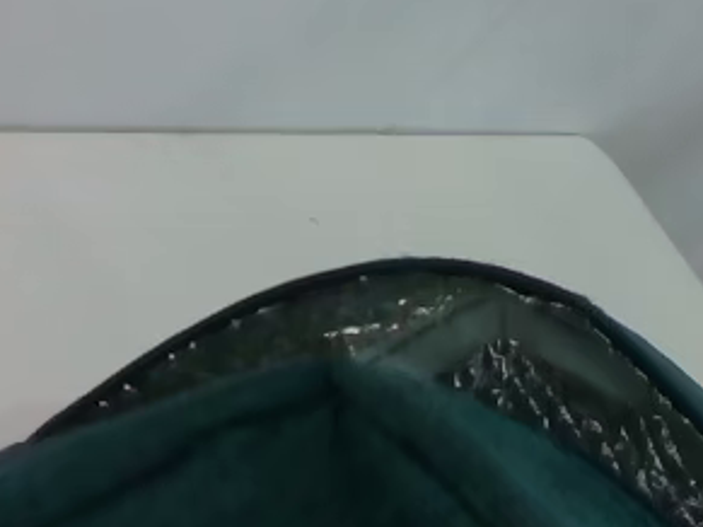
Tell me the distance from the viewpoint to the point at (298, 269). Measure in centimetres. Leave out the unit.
58.0
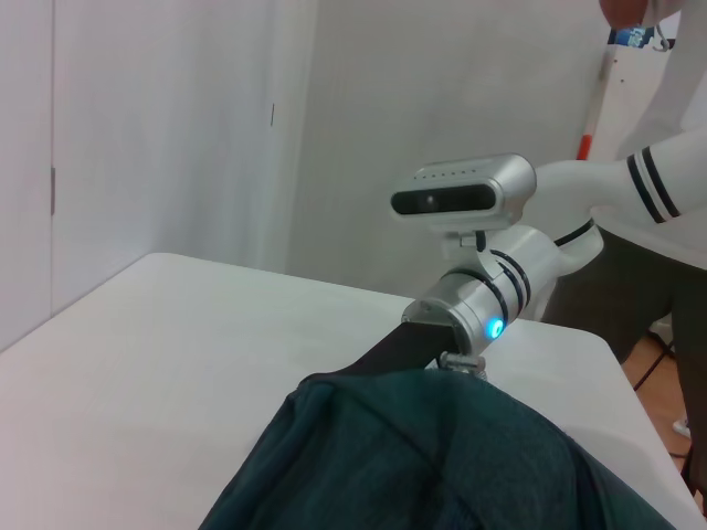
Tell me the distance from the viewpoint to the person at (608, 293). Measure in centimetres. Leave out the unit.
104.1
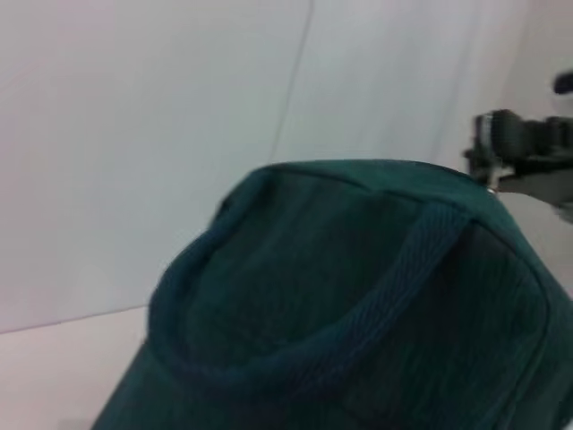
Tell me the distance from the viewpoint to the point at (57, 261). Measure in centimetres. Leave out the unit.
44.6
